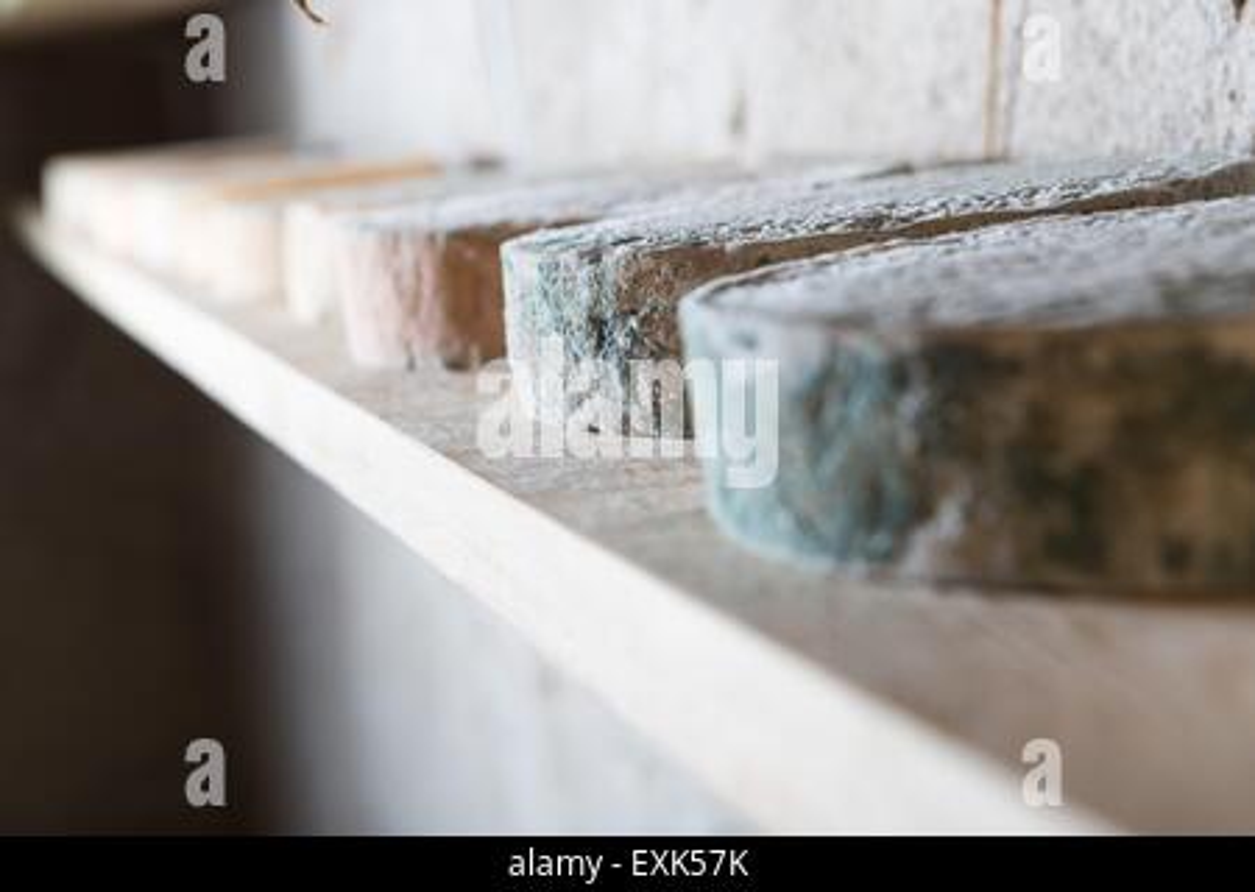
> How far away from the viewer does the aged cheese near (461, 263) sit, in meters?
0.961 m.
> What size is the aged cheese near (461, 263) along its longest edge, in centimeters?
20.0 cm.
